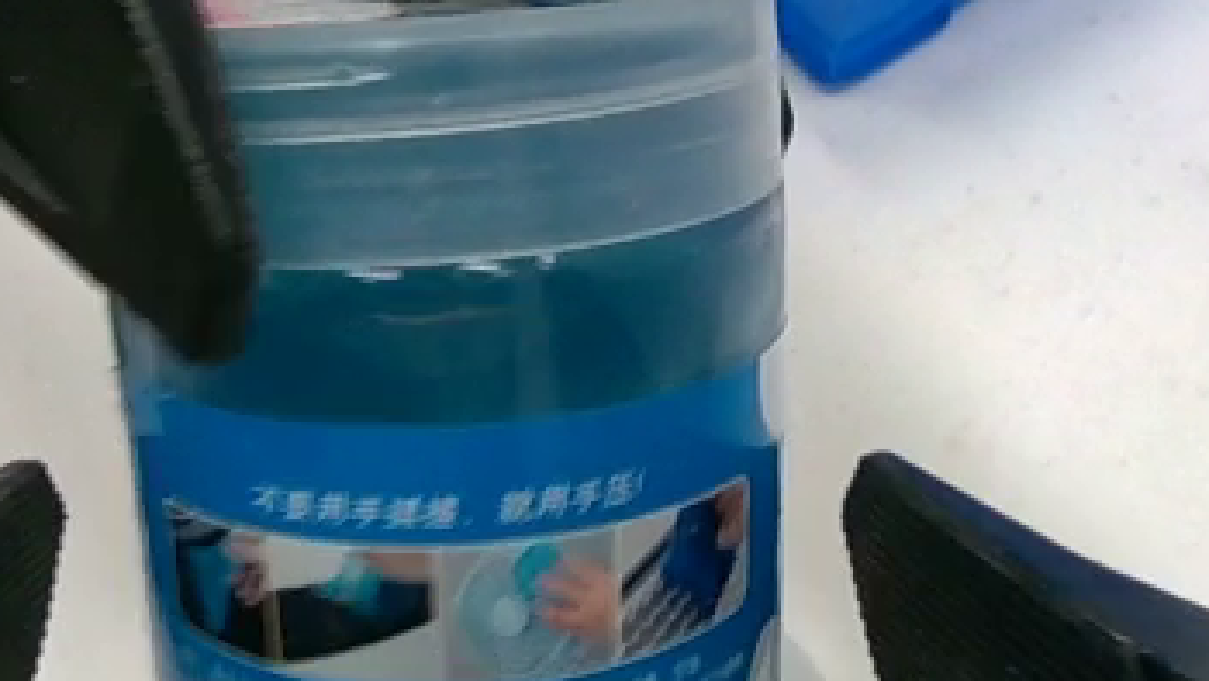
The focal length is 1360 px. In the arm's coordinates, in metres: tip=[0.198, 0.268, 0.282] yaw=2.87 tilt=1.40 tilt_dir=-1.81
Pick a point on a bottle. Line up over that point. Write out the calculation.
Bottle: at (457, 520)
Where the gripper would land: (454, 453)
Offset right in the picture ≈ 0.007 m
Offset up in the picture ≈ -0.021 m
Picture right, in the arm's axes = (cos(yaw), sin(yaw)) = (cos(2.87), sin(2.87)) = (-0.963, 0.268)
Picture up, in the arm's axes = (-sin(yaw), cos(yaw)) = (-0.268, -0.963)
Move = offset right × picture right + offset up × picture up = 0.007 × (-0.963, 0.268) + (-0.021) × (-0.268, -0.963) = (-0.001, 0.022) m
New position = tip + move = (0.198, 0.268) + (-0.001, 0.022) = (0.197, 0.290) m
Distance to move = √((-0.001)² + 0.022²) = 0.022 m
Lined up before the move (within 0.02 m)? 0.022 ≥ 0.02, so no
